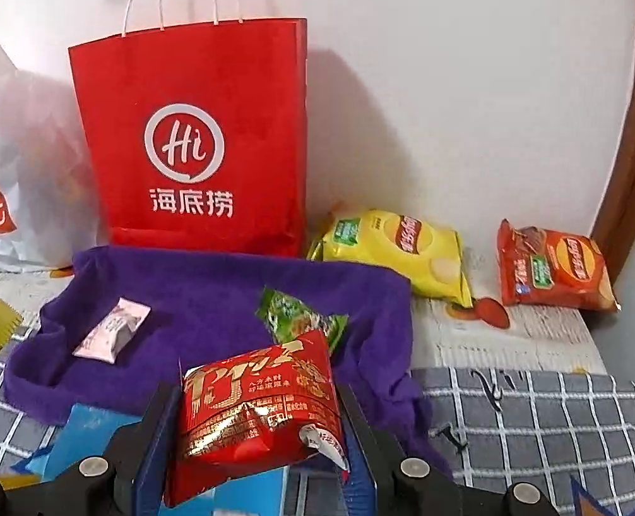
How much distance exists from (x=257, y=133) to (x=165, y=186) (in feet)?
0.390

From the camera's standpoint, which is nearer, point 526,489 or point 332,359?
point 526,489

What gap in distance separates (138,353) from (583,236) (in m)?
0.576

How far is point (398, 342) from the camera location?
1.041 feet

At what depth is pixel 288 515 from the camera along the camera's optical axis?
0.225 metres

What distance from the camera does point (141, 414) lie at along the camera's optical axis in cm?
27.0

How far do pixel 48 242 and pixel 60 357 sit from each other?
6.81 inches

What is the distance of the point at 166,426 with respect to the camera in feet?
0.284

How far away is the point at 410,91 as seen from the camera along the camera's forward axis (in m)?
0.422

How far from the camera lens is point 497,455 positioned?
266mm

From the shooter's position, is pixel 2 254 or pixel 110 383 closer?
pixel 110 383

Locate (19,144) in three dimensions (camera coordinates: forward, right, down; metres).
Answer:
(0.314, -0.309, -0.132)

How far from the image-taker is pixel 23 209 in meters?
0.346

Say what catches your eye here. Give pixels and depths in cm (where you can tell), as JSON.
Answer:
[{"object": "yellow chip bag", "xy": [399, 253], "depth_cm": 42.6}, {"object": "purple towel", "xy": [209, 307], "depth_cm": 38.1}, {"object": "red snack pack", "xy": [257, 414], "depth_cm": 9.1}, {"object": "green packet", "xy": [301, 321]}, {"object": "small pink sachet", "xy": [113, 336], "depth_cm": 30.8}, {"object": "orange chip bag", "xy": [557, 269], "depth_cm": 43.6}]

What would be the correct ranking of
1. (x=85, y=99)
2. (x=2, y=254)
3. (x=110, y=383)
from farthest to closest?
(x=2, y=254), (x=85, y=99), (x=110, y=383)

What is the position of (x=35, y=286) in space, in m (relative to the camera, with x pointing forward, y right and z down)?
(0.391, -0.346, 0.029)

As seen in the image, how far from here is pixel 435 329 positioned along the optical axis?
1.267ft

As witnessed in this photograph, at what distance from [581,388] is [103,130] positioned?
0.560 meters
